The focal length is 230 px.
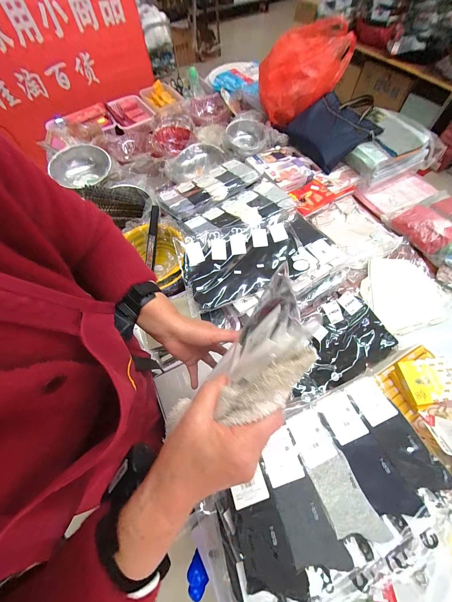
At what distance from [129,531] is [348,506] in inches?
17.16

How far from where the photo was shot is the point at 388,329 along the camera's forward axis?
0.777 meters

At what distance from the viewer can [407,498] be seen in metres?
0.427

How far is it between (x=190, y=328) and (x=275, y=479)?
0.362m

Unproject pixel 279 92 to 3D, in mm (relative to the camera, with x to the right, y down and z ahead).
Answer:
(246, -952, 1037)

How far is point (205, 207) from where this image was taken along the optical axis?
889mm

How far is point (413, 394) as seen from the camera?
0.537 m

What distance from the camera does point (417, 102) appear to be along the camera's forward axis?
1.759 m

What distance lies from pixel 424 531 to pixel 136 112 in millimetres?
2238

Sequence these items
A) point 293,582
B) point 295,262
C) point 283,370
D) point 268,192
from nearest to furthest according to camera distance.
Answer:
point 283,370, point 293,582, point 295,262, point 268,192

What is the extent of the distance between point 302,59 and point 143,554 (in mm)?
1582

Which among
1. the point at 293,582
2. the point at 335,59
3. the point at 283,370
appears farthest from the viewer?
the point at 335,59

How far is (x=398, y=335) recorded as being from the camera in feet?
2.518

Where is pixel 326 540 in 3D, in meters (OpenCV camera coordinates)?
(0.178, 0.424, 0.402)

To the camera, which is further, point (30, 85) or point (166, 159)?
point (30, 85)

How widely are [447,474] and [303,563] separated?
12.69 inches

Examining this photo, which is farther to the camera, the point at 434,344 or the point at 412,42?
the point at 412,42

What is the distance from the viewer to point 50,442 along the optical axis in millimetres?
181

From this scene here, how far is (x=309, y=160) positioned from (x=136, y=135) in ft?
3.150

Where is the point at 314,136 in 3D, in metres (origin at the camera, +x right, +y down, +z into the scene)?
(0.409, -0.756, 1.044)

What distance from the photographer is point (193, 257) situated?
0.738 meters

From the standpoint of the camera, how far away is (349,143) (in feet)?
3.298

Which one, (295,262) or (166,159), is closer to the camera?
(295,262)
